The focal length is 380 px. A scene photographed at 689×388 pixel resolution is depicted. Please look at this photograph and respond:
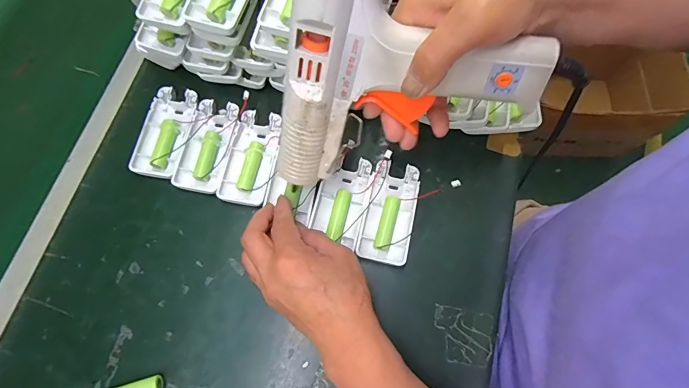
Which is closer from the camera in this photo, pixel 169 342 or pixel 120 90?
pixel 169 342

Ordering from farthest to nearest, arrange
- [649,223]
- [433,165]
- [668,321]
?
[433,165], [649,223], [668,321]

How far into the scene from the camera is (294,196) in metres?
0.350

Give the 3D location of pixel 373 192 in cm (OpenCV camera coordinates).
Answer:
(2.7, -0.2, 35.9)

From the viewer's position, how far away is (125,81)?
410 mm

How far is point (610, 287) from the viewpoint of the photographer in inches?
8.64

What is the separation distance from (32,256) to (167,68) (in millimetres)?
222

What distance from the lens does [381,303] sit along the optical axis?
333mm

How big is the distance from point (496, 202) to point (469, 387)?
6.46 inches

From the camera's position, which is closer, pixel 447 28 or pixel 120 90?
pixel 447 28

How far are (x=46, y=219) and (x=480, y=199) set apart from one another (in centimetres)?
41.6

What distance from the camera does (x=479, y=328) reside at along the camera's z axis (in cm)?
32.7

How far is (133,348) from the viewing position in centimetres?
32.7

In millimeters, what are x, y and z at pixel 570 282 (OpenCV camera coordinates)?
(149, 58, 253)

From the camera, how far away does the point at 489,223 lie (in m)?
0.357

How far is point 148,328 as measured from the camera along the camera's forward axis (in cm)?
33.2

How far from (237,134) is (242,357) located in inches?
7.99

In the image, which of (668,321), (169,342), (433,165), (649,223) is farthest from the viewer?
(433,165)

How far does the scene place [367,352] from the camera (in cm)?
26.1

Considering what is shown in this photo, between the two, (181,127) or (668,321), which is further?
(181,127)

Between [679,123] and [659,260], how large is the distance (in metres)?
1.108

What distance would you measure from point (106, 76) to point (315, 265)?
1.137 ft

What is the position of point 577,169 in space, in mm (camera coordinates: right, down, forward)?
(732, -78, 1207)
